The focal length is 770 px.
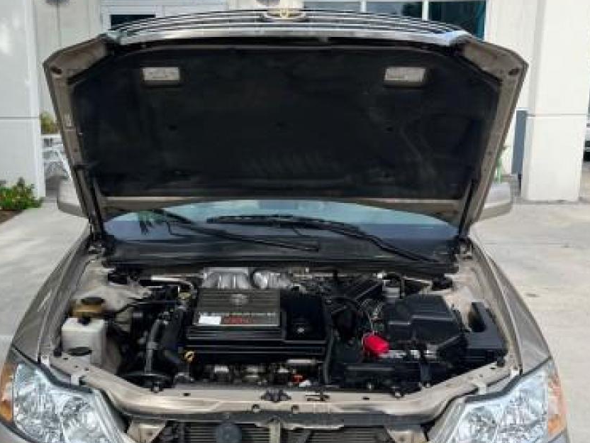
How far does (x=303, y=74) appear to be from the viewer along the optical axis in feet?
10.2

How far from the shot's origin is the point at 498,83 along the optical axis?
118 inches

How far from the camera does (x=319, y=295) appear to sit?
324 cm

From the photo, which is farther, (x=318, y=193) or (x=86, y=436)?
(x=318, y=193)

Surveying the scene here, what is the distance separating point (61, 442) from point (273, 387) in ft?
2.27

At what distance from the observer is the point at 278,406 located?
7.70 feet

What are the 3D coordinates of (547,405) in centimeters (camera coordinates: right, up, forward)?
(80, -59, 248)

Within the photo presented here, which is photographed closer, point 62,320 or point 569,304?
point 62,320

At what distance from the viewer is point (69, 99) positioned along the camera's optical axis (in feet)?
9.93

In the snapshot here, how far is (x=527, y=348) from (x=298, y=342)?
2.59ft

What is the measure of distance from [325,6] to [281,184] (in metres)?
9.53

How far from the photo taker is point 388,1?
40.6 feet

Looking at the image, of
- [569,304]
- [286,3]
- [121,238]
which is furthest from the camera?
[286,3]

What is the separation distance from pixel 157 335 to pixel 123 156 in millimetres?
900

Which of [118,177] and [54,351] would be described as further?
[118,177]

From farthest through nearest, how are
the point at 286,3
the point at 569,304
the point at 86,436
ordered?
the point at 286,3 → the point at 569,304 → the point at 86,436

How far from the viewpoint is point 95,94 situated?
10.1ft

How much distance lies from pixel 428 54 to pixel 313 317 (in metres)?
1.06

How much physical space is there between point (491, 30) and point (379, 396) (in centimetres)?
1078

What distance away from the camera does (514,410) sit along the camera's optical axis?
2.41 m

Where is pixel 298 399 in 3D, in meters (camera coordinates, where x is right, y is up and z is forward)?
(0.01, -0.56, 2.38)

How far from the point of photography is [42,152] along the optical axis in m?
10.6

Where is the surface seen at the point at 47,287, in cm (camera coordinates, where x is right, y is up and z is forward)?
(-99, -26, 300)
